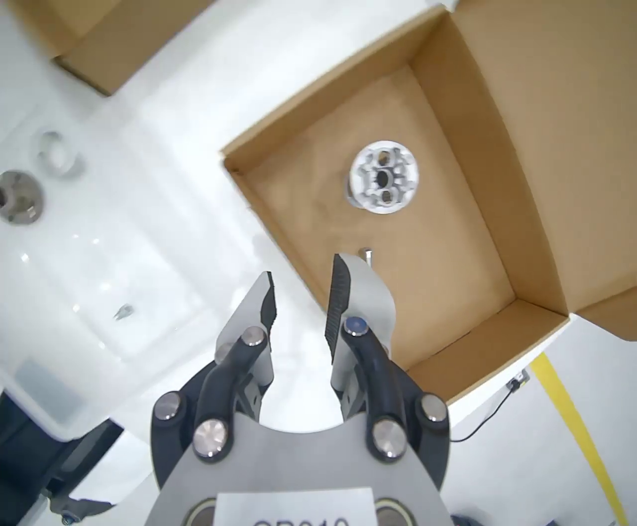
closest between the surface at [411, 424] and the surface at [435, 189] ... The surface at [411, 424].
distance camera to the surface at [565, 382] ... 1.030 metres.
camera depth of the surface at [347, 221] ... 0.262 metres.
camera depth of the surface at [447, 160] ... 0.257 metres.
